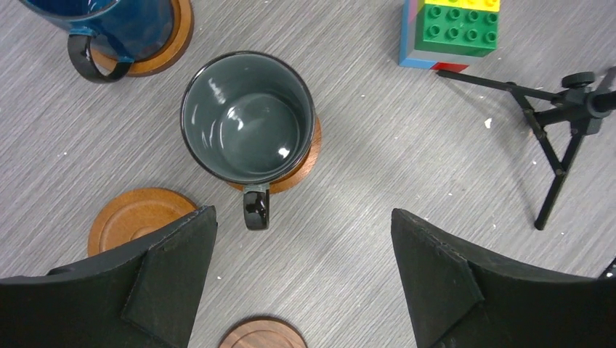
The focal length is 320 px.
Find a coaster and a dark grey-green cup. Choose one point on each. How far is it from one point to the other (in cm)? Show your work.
Coaster: pixel (144, 209), depth ≈ 28.7 cm
Dark grey-green cup: pixel (249, 117), depth ≈ 29.3 cm
Gap across the image ≈ 12.9 cm
Depth gap = 29.3 − 28.7 = 0.6 cm
Distance = √(gap across the image² + depth gap²) = √(12.9² + 0.6²) = 12.9 cm
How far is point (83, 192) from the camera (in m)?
0.294
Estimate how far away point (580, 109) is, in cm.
25.1
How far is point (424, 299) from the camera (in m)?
0.107
